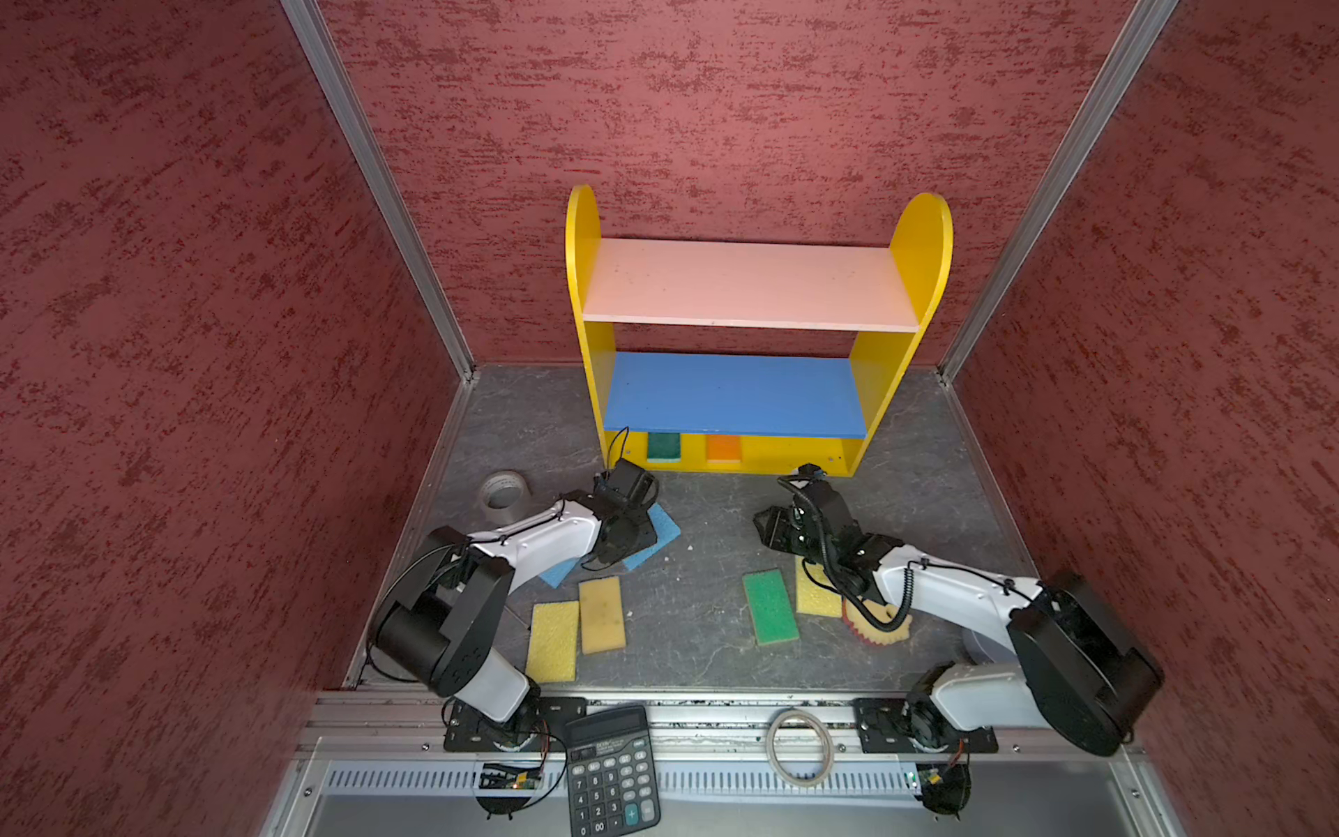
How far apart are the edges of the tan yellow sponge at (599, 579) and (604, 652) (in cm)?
11.6
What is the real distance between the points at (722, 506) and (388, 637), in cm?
63.8
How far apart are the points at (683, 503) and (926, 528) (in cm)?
47.0
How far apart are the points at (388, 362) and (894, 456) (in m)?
1.031
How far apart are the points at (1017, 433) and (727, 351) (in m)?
0.643
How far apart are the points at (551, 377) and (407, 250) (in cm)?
39.4
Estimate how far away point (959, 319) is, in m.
1.177
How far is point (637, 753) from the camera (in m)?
0.706
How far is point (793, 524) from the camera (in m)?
0.793
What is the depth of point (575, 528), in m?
0.608
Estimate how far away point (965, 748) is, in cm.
73.1
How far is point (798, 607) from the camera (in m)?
0.864
